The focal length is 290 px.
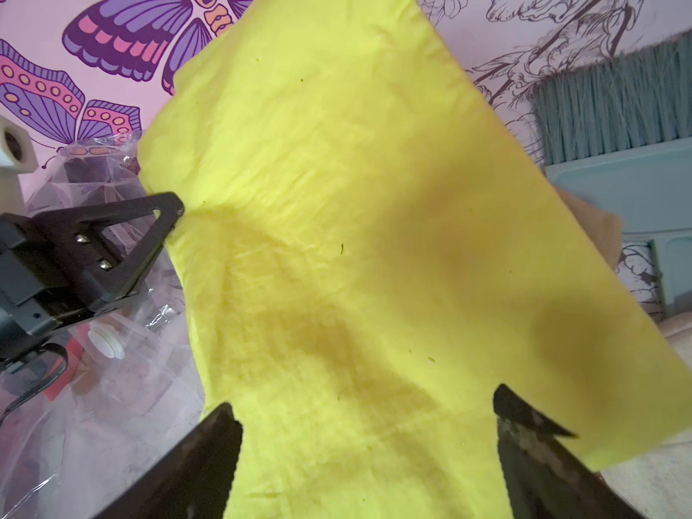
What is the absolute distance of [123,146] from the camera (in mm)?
532

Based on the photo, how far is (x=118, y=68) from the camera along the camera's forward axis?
42.9cm

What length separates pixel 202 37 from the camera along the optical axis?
0.421 m

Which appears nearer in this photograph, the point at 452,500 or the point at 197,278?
the point at 452,500

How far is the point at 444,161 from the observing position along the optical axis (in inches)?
6.15

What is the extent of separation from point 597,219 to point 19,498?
1.042 m

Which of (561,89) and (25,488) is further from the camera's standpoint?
(25,488)

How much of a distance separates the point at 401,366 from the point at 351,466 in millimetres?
50

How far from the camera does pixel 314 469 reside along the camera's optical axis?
0.491 feet

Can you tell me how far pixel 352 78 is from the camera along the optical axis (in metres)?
0.178

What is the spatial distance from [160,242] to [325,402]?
0.172 meters

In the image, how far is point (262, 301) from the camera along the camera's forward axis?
7.40 inches

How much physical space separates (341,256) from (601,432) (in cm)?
14.4

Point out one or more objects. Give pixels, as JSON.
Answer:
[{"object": "crinkly clear bag", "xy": [105, 405]}]

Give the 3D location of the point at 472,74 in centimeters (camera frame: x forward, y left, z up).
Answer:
(23.6, -10.7, 14.5)

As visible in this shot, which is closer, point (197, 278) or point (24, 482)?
point (197, 278)

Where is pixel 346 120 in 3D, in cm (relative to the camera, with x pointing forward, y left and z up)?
(18.1, -0.1, 8.1)

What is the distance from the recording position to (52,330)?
191 mm
